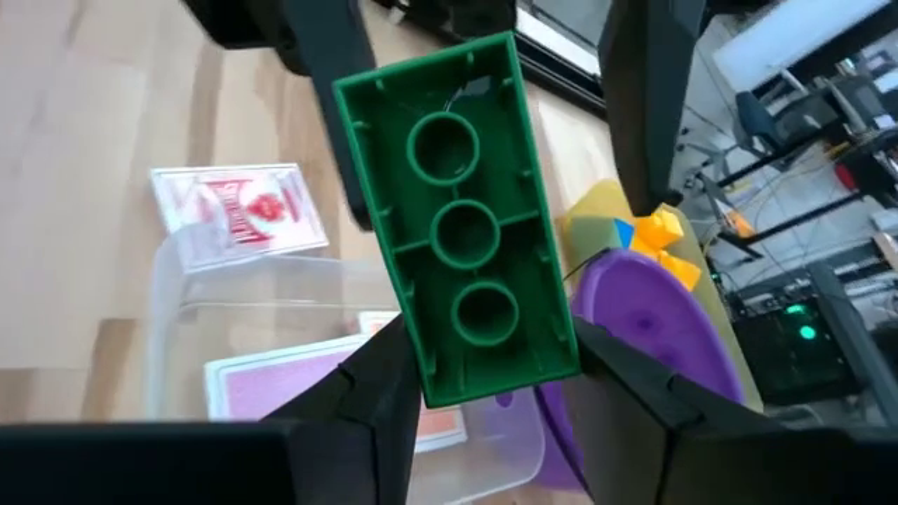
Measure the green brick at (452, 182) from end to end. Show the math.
Real span ~ 6.4 cm
Edges: (422, 57), (504, 391)
Span in pixels = sqrt((504 - 422)**2 + (391 - 57)**2) = 344 px
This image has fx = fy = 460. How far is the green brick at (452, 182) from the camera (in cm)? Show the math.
Distance = focal length * real span / span in pixels = 460 * 6.4 / 344 = 8.6 cm
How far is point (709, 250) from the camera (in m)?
3.09
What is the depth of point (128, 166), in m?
0.27
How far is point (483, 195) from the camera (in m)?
0.09
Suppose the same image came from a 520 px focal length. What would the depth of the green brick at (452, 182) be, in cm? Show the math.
Distance = focal length * real span / span in pixels = 520 * 6.4 / 344 = 9.7 cm
